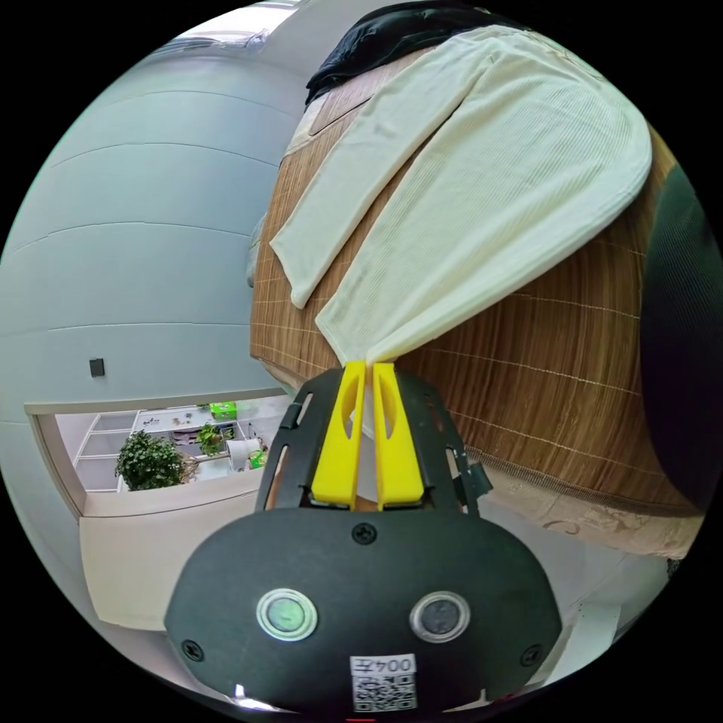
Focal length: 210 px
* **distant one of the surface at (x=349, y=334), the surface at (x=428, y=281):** The surface at (x=349, y=334)
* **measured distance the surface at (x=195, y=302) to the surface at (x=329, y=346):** 42 inches
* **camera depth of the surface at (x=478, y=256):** 8 inches
